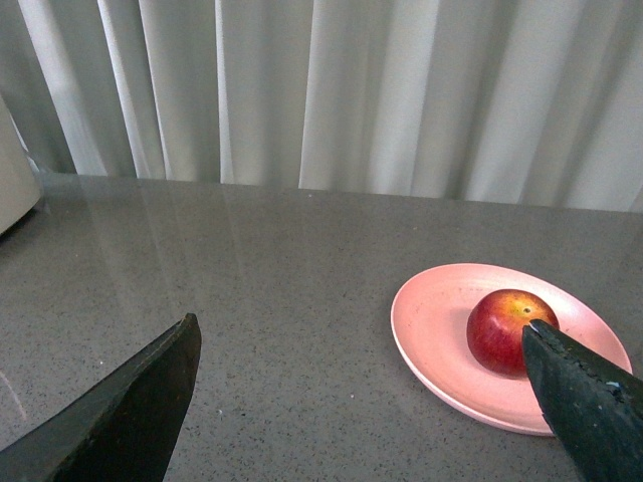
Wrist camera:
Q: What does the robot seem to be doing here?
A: It seems to be picking up or placing a round red fruit on a plate.
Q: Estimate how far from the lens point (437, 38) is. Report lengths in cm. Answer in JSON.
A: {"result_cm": 57.9}
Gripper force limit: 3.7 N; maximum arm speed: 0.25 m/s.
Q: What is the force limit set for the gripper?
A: The gripper force limit is 3.7 N.
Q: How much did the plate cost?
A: Can't tell from the photo.
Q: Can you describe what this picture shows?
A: A round red fruit sits on a pink plate on a dark speckled table, with pale curtains behind and two dark gripper fingers in the foreground.
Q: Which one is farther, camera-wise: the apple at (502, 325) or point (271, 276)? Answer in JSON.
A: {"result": "point (271, 276)"}
